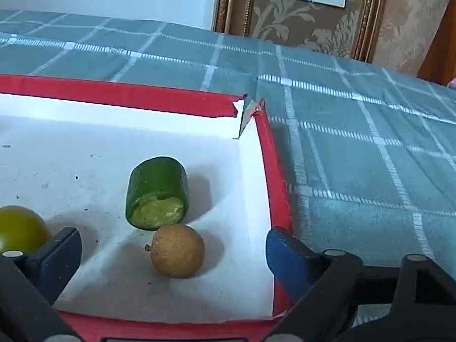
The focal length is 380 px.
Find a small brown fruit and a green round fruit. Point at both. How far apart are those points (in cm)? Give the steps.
Small brown fruit: at (176, 250), depth ~ 16.6 cm
Green round fruit: at (11, 227), depth ~ 15.1 cm
Offset in the image plane ~ 7.3 cm
Depth offset = 16.6 - 15.1 = 1.5 cm
Distance = sqrt(offset in the image plane**2 + depth offset**2) = sqrt(7.3**2 + 1.5**2) = 7.5 cm
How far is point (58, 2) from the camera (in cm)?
82.4
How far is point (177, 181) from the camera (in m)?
0.195
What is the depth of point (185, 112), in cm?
28.4
